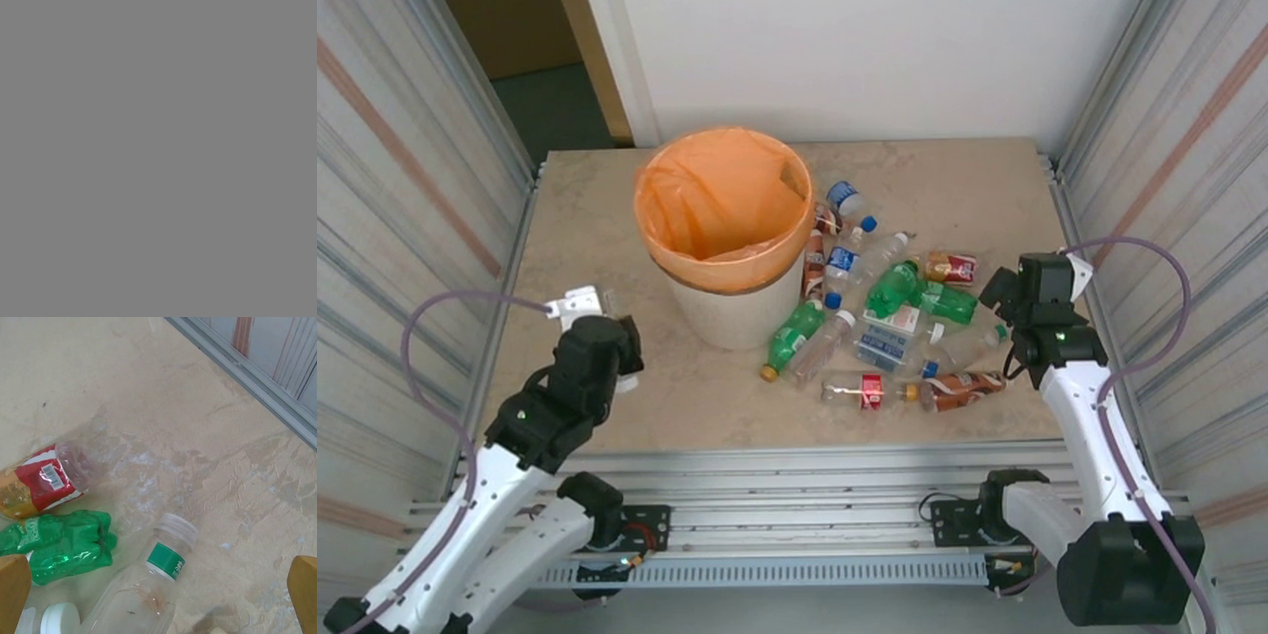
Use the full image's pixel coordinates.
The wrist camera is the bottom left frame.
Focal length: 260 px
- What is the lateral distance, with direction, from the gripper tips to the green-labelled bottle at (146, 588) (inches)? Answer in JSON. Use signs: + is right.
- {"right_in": -0.4}
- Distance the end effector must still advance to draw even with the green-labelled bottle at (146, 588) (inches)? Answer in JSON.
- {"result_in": 2.9}
